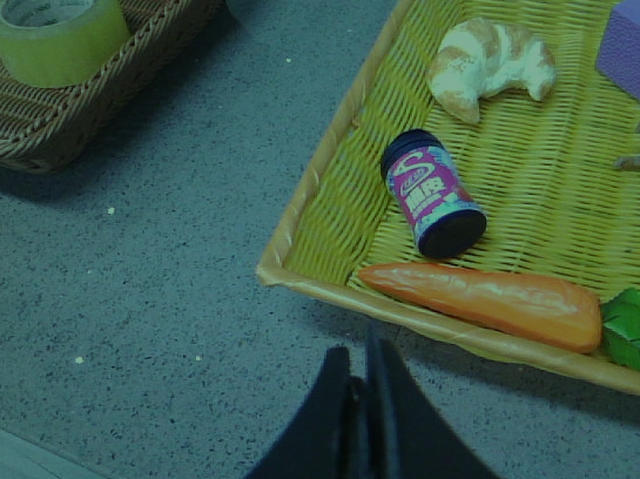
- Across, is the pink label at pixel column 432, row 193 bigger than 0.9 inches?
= yes
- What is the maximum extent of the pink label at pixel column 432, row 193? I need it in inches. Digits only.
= 3.5
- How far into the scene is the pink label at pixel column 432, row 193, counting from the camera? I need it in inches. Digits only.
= 14.1
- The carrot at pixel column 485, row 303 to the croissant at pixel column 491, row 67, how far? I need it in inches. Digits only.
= 8.3
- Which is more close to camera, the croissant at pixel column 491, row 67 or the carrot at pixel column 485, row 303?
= carrot
